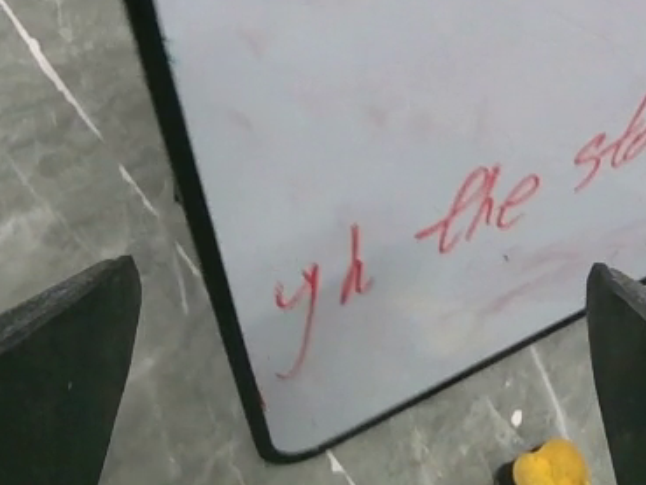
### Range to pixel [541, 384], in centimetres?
It's about 35.0 centimetres away.

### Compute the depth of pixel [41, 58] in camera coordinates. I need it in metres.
0.322 metres, roughly.

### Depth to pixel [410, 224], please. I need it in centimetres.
About 21.7 centimetres.

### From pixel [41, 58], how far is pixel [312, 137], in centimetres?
I'd say 19.0 centimetres.

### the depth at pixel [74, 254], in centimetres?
I'd say 28.6 centimetres.

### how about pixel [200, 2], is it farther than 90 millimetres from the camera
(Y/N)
Y

